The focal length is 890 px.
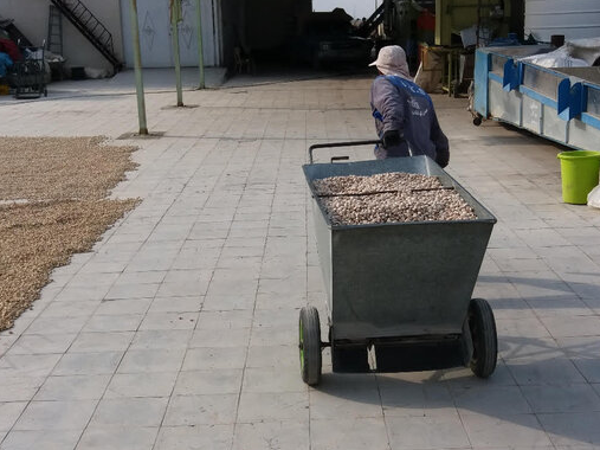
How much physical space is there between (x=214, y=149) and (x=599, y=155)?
6.33 meters

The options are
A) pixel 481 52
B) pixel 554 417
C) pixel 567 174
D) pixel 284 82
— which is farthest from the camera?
pixel 284 82

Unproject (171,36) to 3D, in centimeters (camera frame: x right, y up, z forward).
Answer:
(-412, 603, 2858)

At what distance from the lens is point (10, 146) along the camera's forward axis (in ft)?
47.4

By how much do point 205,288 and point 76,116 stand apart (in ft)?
41.7

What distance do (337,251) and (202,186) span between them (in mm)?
6458

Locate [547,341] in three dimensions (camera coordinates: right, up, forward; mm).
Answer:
(1572, -741, 5676)

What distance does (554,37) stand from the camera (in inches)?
568

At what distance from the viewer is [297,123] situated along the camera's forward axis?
646 inches

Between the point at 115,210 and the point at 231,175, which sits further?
the point at 231,175

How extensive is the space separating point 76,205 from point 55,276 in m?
2.64

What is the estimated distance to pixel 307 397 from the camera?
5.00 metres

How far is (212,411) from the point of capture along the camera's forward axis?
4848mm

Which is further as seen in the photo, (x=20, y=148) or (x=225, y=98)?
(x=225, y=98)

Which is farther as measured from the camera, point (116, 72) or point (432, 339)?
point (116, 72)

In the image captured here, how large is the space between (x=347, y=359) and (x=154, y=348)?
1.46m

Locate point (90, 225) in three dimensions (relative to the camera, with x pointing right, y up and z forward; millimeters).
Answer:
(-2109, -6, 8950)

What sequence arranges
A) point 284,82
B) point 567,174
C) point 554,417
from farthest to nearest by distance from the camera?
1. point 284,82
2. point 567,174
3. point 554,417

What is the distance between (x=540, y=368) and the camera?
208 inches

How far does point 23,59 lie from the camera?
83.1 ft

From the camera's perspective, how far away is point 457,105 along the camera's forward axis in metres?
18.0

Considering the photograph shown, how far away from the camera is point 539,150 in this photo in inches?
503

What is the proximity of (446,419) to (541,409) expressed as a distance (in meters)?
0.53
